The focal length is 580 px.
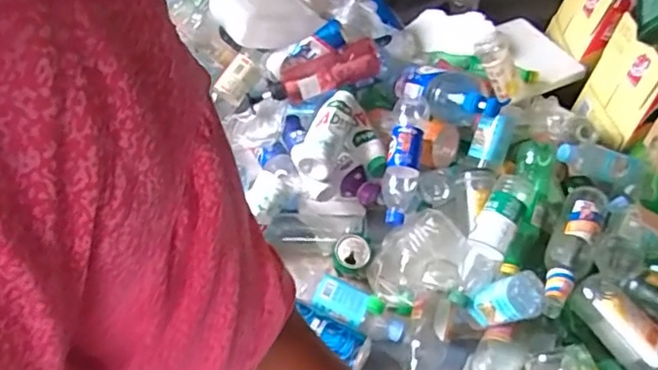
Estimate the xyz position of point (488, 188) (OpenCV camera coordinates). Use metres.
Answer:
(0.269, 0.006, 0.978)

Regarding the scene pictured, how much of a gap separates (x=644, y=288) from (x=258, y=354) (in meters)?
0.732

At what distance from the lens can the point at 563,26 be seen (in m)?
1.407

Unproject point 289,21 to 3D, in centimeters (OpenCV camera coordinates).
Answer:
(-7.8, -32.3, 114.4)

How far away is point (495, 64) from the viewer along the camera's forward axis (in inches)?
47.19

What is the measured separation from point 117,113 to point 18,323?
0.234 ft

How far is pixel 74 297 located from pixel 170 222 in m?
0.045

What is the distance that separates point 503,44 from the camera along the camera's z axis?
1.234m

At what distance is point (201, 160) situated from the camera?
0.772 feet

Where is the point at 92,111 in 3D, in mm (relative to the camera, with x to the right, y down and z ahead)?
(-70, -22, 171)

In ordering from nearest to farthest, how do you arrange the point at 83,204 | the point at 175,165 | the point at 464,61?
the point at 83,204 → the point at 175,165 → the point at 464,61

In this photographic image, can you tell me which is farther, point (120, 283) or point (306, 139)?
point (306, 139)

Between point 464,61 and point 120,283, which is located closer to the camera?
point 120,283

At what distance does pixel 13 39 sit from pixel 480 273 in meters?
0.865

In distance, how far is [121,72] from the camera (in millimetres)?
176

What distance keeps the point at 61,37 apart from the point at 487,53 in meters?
1.152

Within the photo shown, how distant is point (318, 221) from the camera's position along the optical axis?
3.390ft

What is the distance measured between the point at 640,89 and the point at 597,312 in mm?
524

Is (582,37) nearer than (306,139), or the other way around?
(306,139)

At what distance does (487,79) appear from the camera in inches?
47.25

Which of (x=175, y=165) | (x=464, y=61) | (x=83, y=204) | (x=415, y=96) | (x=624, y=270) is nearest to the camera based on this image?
(x=83, y=204)

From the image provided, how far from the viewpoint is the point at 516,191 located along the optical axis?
0.946 m

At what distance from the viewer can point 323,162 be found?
0.941 m
